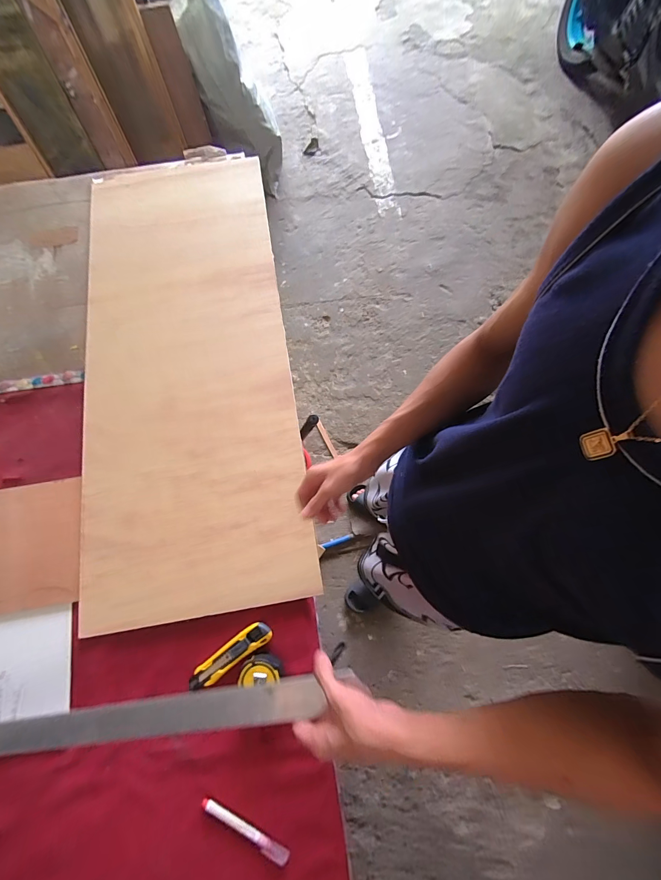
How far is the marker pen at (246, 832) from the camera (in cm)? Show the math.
Opposite edges: (201, 803), (288, 861)
True size across the line of sight ≈ 15.0 cm
Size in pixels = √((288 − 201)² + (861 − 803)²) = 105 px
Focal length ≈ 330 px
Distance from the camera = focal length × true size / size in pixels = 330 × 15.0 / 105 = 47.1 cm
